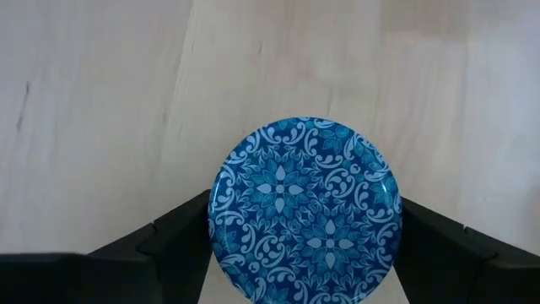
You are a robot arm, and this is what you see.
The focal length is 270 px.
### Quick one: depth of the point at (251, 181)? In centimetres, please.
Maybe 8.6 centimetres.

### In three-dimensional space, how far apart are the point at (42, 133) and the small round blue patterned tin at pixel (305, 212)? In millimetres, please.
Approximately 127 millimetres.

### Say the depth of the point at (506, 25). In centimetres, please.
Looks like 14.5 centimetres.

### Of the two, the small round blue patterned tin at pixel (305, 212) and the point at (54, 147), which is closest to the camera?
the small round blue patterned tin at pixel (305, 212)

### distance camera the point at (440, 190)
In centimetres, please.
13.2 centimetres, roughly.

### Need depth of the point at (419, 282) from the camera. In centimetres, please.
About 7.9 centimetres.

